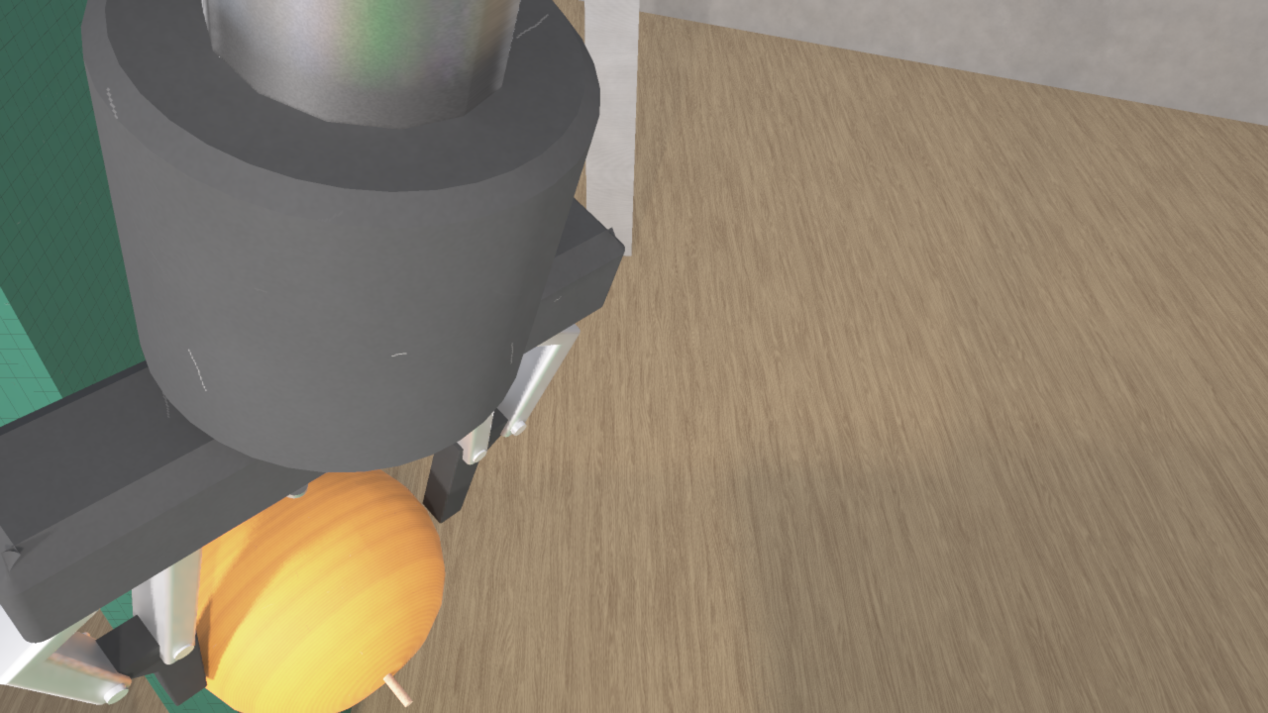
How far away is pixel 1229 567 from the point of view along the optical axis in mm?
1680

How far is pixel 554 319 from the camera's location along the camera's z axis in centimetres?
21.4

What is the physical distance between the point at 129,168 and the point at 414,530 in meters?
0.169

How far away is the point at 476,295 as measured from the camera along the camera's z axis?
132mm

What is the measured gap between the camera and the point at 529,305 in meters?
0.151

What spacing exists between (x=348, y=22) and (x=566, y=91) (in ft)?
0.115

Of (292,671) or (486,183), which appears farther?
(292,671)

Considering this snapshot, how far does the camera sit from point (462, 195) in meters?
0.116

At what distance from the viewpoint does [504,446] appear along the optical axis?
1.840 meters

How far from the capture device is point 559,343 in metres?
0.249

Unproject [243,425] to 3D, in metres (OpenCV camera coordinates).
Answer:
(-0.061, 0.011, 0.147)

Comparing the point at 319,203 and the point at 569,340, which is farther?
the point at 569,340

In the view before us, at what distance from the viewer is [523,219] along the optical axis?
125 millimetres

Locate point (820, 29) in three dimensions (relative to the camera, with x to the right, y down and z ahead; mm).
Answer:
(613, -1075, 3115)

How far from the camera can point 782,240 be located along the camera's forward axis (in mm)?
2351

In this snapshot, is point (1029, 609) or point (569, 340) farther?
point (1029, 609)

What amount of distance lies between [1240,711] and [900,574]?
0.542 meters

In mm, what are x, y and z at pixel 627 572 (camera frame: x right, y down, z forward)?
(-11, 374, 1639)

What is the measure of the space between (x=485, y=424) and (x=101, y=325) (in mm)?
593

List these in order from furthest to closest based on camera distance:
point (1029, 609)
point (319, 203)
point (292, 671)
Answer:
point (1029, 609)
point (292, 671)
point (319, 203)

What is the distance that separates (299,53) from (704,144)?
263.3 centimetres

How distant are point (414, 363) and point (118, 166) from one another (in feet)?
0.148

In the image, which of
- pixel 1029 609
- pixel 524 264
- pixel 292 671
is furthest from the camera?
pixel 1029 609
